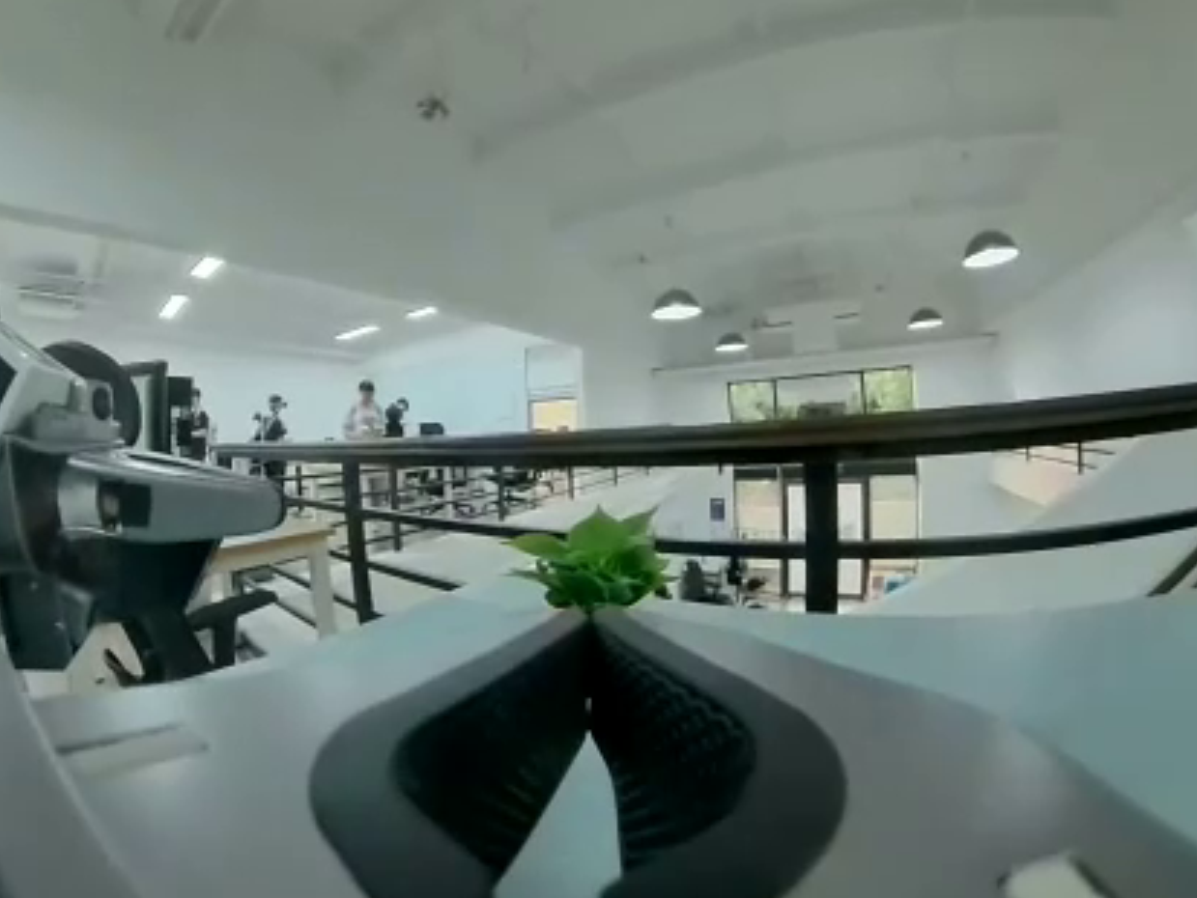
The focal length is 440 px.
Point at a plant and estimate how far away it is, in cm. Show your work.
Location: (598, 560)
Endpoints: (534, 580), (654, 545)
Apparent size = √((654 − 534)² + (580 − 545)²) = 125 px
Real size ≈ 13.1 cm
Distance = focal length × real size ÷ apparent size = 440 × 13.1 ÷ 125 = 46.1 cm
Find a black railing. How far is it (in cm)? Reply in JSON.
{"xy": [827, 453], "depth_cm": 70.7}
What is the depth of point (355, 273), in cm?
315.8
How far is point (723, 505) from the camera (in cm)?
824.7
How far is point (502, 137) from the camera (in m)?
3.662
